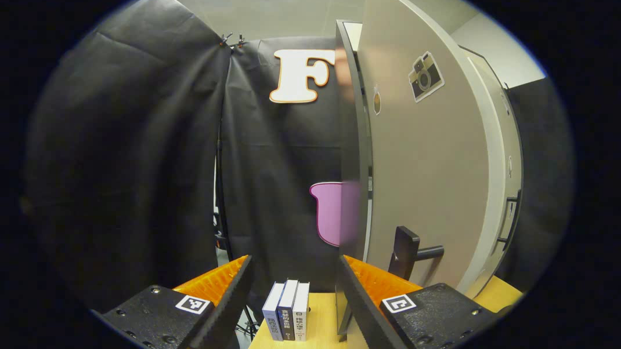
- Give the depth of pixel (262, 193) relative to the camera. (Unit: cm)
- around 64 centimeters
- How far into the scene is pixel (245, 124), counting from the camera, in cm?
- around 62 centimeters
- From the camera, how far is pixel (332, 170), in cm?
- around 63 centimeters
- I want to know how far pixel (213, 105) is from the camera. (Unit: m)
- around 0.55 meters
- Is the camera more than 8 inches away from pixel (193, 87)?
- yes
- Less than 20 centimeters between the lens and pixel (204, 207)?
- no
